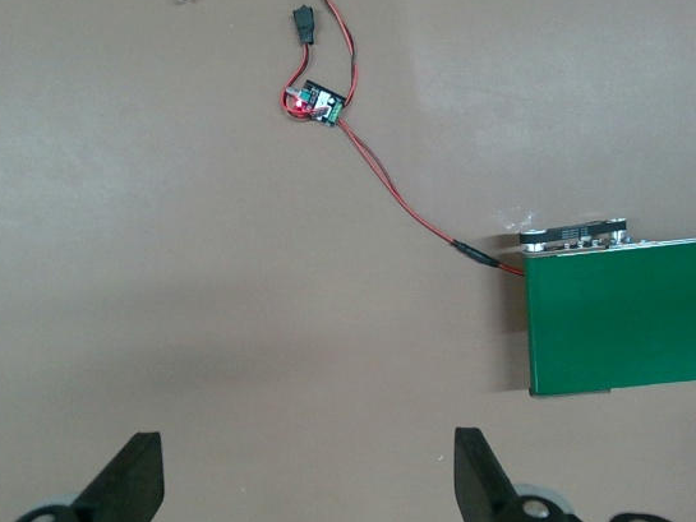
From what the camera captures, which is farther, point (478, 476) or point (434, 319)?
point (434, 319)

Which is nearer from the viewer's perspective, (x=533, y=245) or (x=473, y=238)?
(x=533, y=245)

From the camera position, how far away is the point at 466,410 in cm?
60.3

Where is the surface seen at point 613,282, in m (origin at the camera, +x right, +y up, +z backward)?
(0.272, -0.022, -0.507)

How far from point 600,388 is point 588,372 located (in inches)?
0.89

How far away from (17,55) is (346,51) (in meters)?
0.37

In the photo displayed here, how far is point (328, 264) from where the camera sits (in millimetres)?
579

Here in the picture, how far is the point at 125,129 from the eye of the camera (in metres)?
0.56

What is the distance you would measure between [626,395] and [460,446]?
1.831ft

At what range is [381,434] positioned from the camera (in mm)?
608

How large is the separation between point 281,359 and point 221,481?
0.18m

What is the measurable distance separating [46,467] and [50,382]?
0.375 feet

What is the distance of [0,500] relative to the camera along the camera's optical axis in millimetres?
626

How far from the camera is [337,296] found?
0.58 m

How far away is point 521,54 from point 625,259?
0.811 ft

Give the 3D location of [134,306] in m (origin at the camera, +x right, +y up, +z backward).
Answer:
(-0.255, -0.055, -0.588)

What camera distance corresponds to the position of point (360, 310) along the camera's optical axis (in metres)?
0.59

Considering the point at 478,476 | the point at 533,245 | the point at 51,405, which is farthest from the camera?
the point at 51,405

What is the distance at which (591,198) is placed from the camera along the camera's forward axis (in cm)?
56.5

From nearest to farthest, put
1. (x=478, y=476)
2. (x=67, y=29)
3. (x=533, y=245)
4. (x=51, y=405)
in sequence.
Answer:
1. (x=478, y=476)
2. (x=533, y=245)
3. (x=67, y=29)
4. (x=51, y=405)

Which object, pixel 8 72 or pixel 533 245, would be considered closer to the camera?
pixel 533 245

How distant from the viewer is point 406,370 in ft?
1.96

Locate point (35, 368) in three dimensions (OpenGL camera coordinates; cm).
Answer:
(-38.4, -13.2, -60.0)
